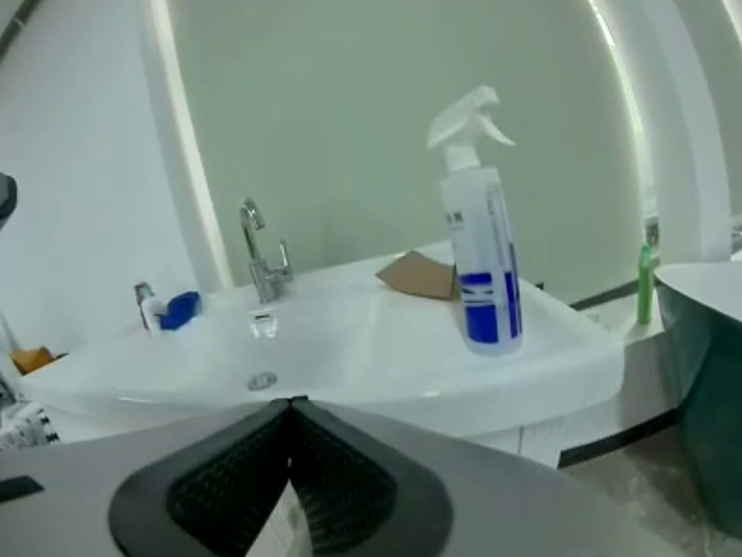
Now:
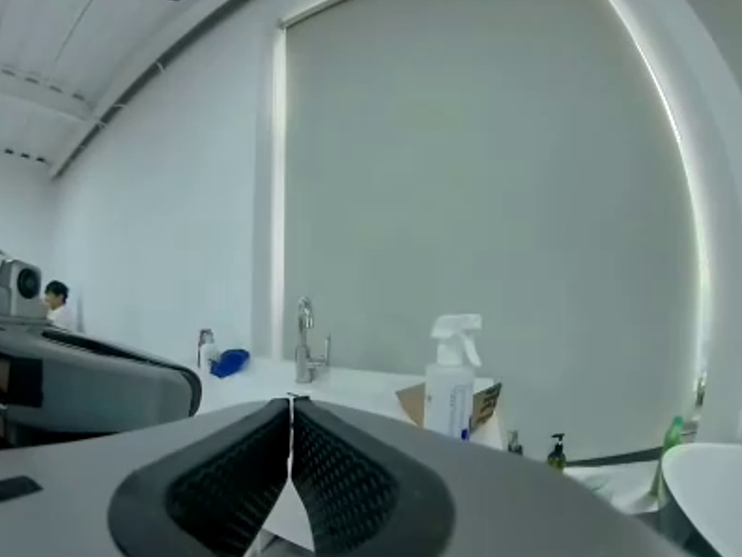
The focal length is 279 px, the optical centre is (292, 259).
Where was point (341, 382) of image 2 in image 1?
[310, 285]
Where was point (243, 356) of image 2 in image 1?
[193, 298]
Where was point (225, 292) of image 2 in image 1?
[150, 237]
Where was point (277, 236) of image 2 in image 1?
[193, 160]
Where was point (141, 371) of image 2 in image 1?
moved
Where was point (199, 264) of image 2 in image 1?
[112, 217]
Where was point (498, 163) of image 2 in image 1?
[415, 31]
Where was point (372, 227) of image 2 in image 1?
[297, 120]
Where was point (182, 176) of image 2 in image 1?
[68, 128]
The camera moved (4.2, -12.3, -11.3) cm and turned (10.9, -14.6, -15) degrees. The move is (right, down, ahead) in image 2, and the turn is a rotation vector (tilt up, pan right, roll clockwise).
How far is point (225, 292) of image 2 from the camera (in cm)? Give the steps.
Match in image 1: (150, 237)
Lens distortion: too large to triangulate
Estimated depth: about 111.8 cm
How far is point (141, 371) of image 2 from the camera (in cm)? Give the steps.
Match in image 1: it moved, so can't triangulate
Estimated depth: about 10.2 cm
